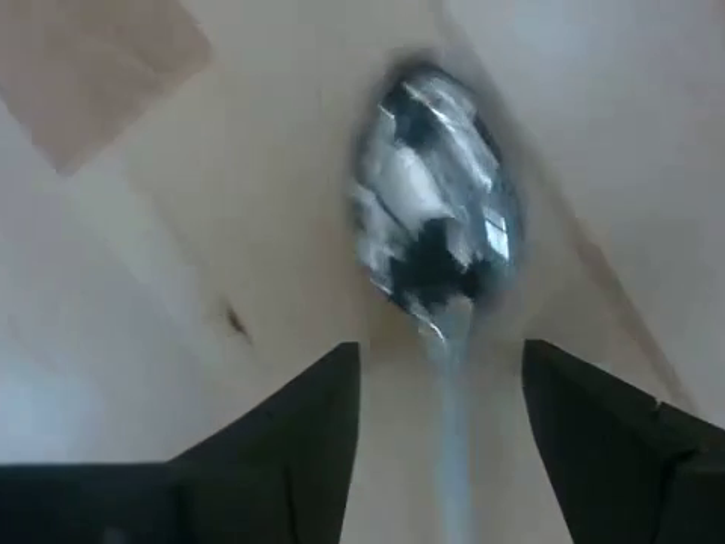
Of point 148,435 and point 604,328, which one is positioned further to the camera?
point 148,435

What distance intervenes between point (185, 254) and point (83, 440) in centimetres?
6.0

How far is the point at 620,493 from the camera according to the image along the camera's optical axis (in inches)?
2.62

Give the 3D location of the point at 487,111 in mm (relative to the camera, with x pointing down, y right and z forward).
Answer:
(-35, 27, 105)

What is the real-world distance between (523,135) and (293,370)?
7.7cm

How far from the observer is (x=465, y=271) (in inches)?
4.09

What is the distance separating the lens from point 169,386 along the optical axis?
12.7 cm

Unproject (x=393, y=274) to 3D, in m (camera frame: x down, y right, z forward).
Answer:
(0.000, 0.007, 0.107)

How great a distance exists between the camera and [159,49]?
0.363ft

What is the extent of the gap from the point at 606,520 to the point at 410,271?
0.189 ft

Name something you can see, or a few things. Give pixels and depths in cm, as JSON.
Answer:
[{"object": "spoon", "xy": [434, 204], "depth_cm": 10.2}]

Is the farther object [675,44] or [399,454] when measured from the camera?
[399,454]

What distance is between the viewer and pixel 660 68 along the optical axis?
0.322 ft

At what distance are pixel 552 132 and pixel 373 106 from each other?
0.039m

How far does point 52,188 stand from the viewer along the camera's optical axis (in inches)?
4.74

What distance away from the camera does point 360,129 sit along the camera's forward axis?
10.8 cm

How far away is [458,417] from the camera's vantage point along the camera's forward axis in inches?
4.73
